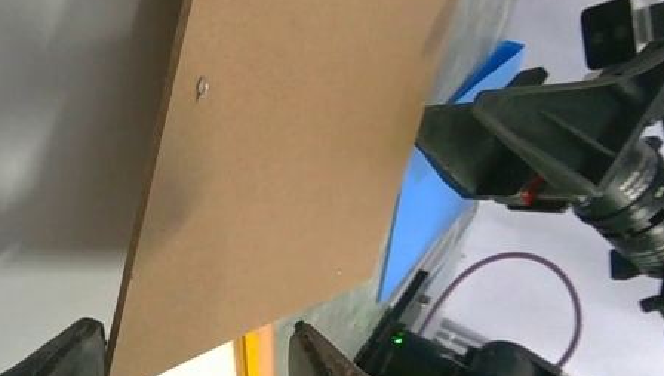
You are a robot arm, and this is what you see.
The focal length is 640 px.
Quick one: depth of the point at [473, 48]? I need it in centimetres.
54.7 cm

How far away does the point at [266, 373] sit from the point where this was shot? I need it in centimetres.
32.6 cm

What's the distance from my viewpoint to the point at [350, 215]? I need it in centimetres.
36.2 cm

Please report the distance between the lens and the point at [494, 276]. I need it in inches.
35.2 in

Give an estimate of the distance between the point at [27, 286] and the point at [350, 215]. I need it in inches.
8.5 in

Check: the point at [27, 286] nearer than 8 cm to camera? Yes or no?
no

